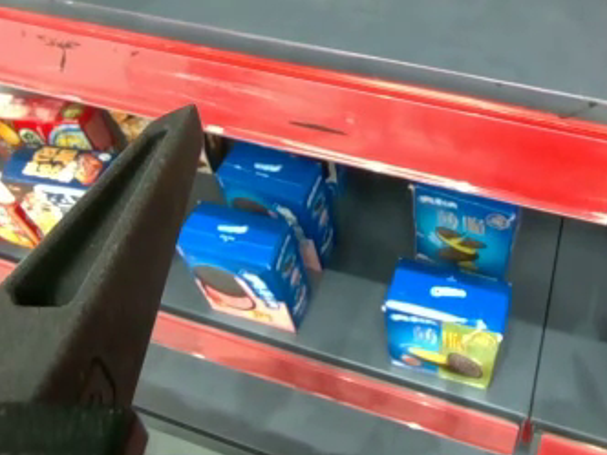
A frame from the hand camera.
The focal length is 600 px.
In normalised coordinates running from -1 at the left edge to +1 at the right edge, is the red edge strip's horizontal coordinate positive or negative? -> positive
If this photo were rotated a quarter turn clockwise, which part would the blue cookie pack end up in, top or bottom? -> bottom
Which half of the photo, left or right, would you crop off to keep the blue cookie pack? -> left
